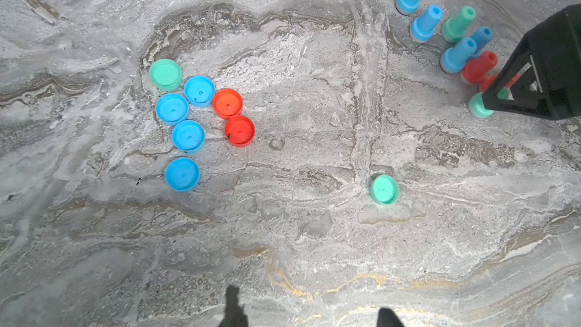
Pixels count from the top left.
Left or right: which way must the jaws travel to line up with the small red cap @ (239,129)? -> left
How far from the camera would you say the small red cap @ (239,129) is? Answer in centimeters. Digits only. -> 25.5
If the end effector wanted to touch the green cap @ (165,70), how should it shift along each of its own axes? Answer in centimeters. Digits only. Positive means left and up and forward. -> +13.1, +3.9, +20.3
